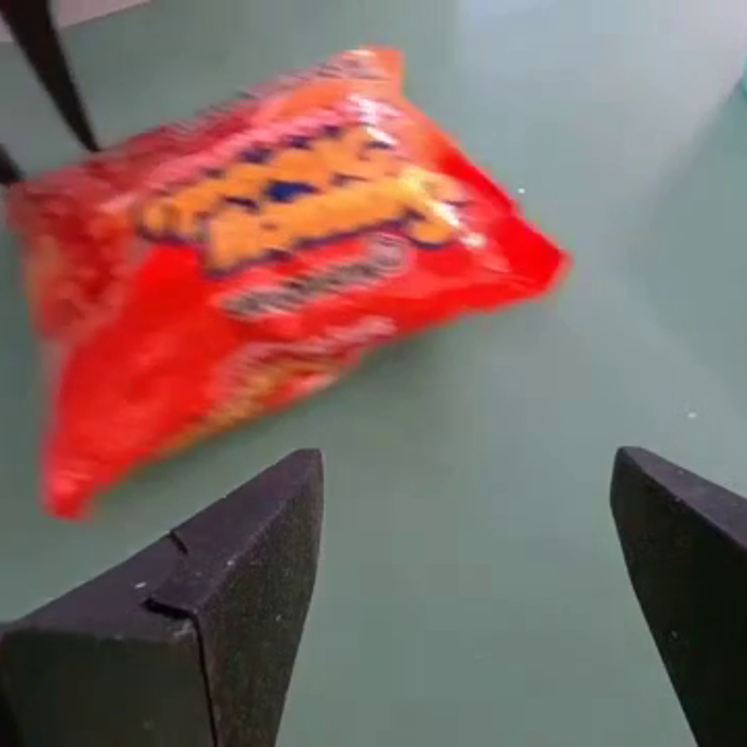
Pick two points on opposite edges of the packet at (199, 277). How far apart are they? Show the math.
Real size ≈ 12.0 cm
Endpoints: (42, 352), (462, 152)
Apparent size = √((462 - 42)² + (352 - 152)²) = 465 px
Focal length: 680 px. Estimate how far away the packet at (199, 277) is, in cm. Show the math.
Distance from the camera = focal length · real size / apparent size = 680 · 12.0 / 465 = 17.5 cm
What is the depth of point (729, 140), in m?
0.262
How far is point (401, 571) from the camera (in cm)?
18.2
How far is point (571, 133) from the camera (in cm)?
26.2
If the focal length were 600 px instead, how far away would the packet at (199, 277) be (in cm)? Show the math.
Distance from the camera = focal length · real size / apparent size = 600 · 12.0 / 465 = 15.5 cm
